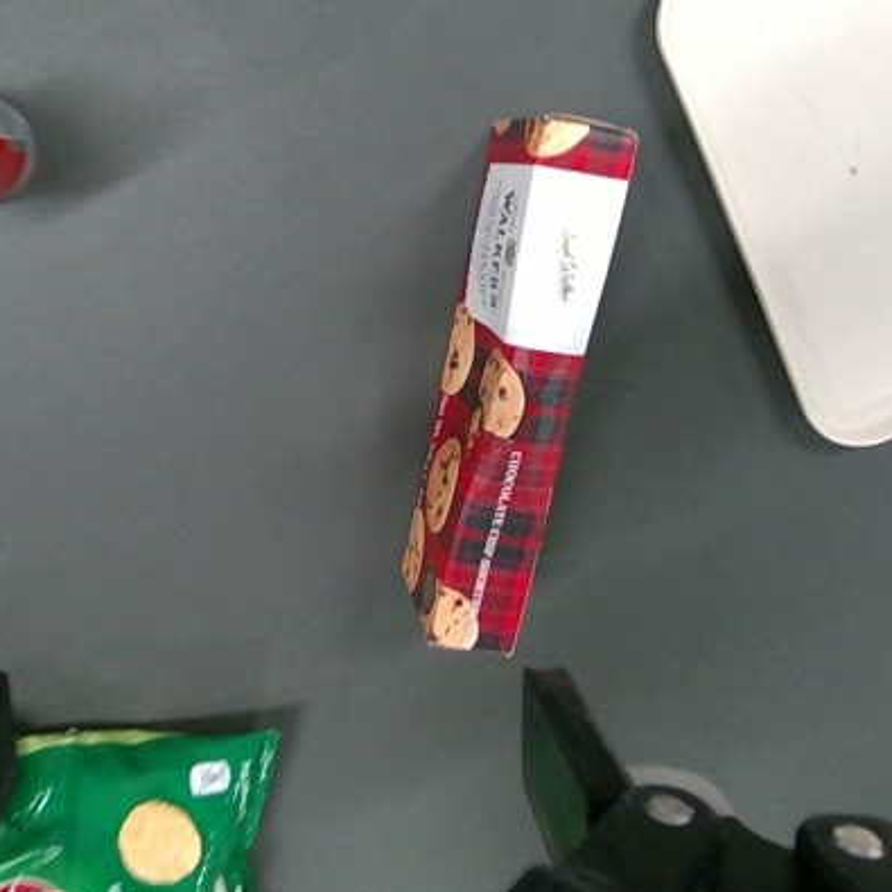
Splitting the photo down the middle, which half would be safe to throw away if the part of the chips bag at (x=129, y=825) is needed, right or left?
right
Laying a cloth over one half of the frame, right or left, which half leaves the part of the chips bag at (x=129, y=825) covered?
left
